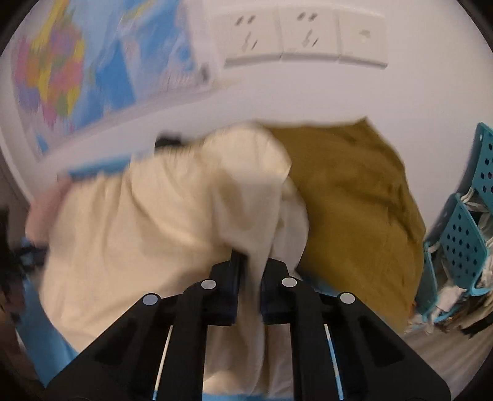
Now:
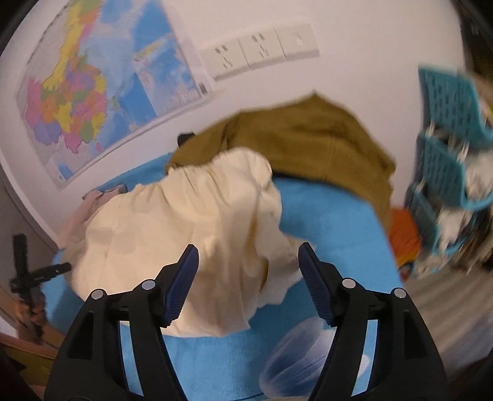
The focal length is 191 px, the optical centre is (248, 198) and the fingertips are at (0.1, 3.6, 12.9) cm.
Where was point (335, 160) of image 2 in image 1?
[385, 278]
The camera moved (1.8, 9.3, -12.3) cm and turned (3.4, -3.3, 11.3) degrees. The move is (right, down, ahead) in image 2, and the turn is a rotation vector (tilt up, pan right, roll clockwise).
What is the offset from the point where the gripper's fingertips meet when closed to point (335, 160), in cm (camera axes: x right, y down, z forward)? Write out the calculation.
In image 1: (385, 278)
Lens distortion: too large to triangulate
Estimated depth ≈ 24.4 cm
Right of the camera ≈ 12.3 cm
Down from the camera ≈ -5.4 cm
From the fingertips = (right, down, depth) - fingertips = (12.3, -5.4, 24.4) - (0.1, 3.6, 12.9) = (12.2, -9.0, 11.5) cm
Between the fingers? no
